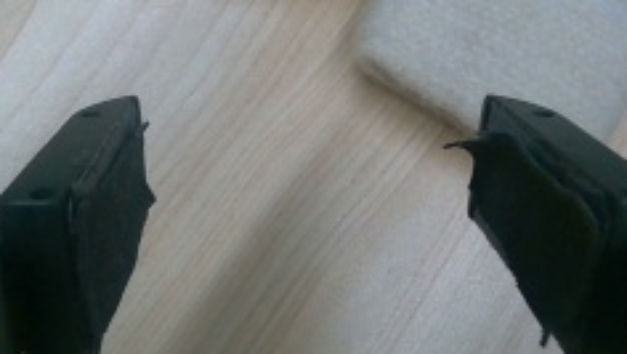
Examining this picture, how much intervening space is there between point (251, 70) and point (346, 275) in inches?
2.49

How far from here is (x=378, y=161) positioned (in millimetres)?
164

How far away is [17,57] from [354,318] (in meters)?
0.117

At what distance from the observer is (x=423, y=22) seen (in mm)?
158

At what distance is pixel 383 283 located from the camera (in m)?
0.156

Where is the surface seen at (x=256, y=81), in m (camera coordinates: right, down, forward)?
(-0.017, -0.028, 0.164)

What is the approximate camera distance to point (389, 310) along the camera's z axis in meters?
0.155

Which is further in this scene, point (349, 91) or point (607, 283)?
point (349, 91)

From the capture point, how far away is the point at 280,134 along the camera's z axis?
0.530 ft

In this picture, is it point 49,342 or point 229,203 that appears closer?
point 49,342

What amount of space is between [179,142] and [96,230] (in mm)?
79

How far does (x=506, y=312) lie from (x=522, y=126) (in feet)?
0.261

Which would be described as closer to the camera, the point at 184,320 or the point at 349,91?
the point at 184,320

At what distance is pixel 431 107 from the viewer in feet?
0.522

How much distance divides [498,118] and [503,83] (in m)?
0.058

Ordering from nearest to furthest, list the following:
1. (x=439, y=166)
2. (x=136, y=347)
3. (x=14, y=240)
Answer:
(x=14, y=240) < (x=136, y=347) < (x=439, y=166)

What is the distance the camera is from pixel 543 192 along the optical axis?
8.8 cm

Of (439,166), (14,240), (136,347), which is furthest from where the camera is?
(439,166)

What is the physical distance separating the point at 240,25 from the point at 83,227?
0.108m

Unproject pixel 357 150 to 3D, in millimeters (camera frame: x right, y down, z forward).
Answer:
(12, -8, 164)

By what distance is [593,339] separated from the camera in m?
0.082

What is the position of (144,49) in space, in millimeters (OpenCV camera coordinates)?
(-49, -37, 161)

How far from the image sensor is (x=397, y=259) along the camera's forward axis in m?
0.158
